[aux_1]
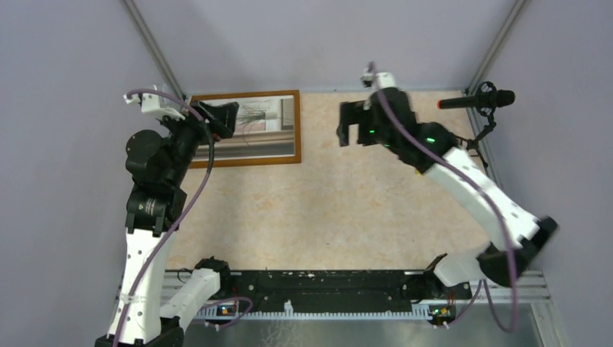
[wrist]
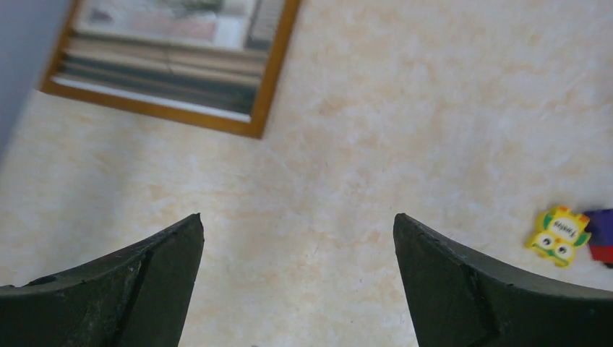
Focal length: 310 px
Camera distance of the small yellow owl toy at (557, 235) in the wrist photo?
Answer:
I'd estimate 39.4 cm.
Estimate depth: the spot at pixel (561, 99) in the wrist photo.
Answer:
Estimated at 43.9 cm.
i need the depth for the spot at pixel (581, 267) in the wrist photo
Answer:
About 39.7 cm from the camera.
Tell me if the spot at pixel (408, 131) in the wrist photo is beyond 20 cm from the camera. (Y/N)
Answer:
Y.
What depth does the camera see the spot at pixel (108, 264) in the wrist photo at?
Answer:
Roughly 8.4 cm from the viewpoint.
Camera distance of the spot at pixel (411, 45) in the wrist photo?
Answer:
Roughly 48.9 cm from the viewpoint.
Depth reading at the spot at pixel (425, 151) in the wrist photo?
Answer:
I'd estimate 45.6 cm.
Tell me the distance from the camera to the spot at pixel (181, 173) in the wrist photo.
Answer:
Maybe 51.3 cm.
